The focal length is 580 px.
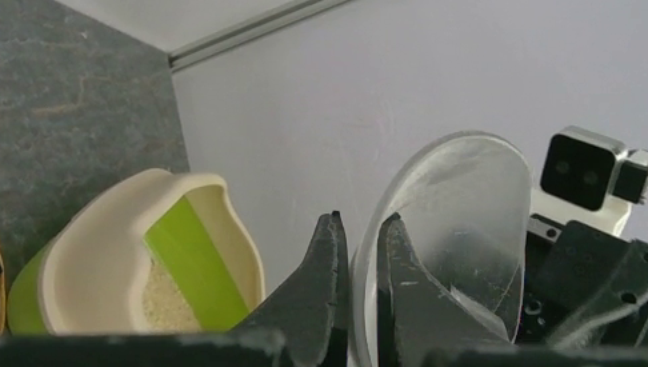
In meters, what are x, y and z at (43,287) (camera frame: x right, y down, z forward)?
(-0.240, 0.089, 0.519)

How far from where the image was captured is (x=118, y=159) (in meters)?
0.79

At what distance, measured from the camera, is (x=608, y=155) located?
326 millimetres

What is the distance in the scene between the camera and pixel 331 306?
9.0 cm

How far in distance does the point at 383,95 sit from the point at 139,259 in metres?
0.48

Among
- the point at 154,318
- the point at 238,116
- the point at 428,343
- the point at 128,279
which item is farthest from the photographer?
the point at 238,116

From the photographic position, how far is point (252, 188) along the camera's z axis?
95.4 cm

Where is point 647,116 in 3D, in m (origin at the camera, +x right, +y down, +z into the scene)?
(0.438, -0.090, 0.740)

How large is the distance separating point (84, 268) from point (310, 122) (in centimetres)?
47.0

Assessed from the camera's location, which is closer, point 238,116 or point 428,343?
point 428,343

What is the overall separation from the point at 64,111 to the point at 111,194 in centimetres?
17.1

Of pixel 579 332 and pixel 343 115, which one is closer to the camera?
pixel 579 332

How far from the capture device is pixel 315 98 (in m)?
0.93

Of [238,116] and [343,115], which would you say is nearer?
[343,115]

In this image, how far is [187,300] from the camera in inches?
31.73

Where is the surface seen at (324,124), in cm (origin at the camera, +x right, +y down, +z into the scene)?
(0.2, -9.4, 91.8)

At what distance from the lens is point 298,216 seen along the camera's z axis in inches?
36.29

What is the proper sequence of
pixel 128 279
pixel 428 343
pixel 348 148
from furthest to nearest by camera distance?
pixel 348 148 > pixel 128 279 > pixel 428 343

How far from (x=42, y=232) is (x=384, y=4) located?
1.892 feet

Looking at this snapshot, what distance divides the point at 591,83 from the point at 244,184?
1.821 feet

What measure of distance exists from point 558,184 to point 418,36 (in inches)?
22.31

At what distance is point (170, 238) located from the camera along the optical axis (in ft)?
2.50

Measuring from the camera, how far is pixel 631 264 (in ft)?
0.94
